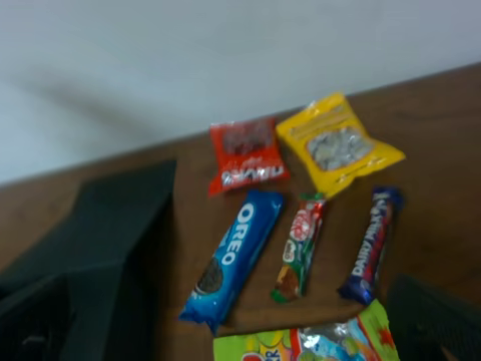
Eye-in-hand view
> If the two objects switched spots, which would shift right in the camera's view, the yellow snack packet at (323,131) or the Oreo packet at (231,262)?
the Oreo packet
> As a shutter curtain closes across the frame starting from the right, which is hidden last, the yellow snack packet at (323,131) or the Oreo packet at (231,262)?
the Oreo packet
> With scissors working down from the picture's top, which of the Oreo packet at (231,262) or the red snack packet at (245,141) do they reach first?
the red snack packet
